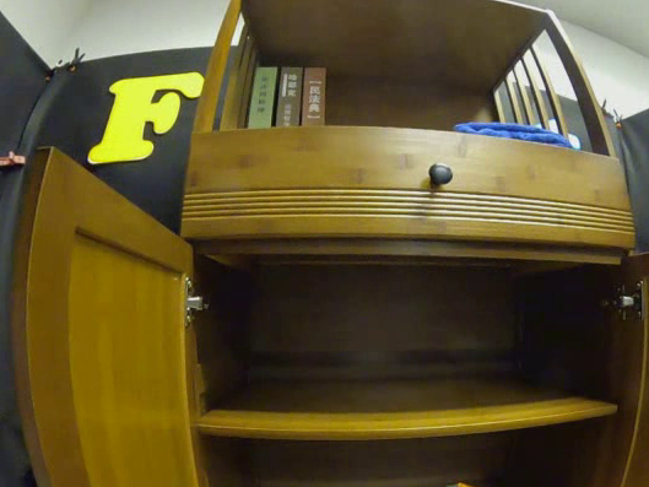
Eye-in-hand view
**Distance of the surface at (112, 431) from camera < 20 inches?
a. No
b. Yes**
b

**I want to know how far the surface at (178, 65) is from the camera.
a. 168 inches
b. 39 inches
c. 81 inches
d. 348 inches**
b

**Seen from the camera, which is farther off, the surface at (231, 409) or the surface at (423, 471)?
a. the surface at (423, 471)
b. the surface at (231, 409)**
a

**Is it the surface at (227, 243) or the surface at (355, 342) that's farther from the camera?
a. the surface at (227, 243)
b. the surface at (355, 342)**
b

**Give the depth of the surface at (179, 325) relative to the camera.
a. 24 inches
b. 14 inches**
b

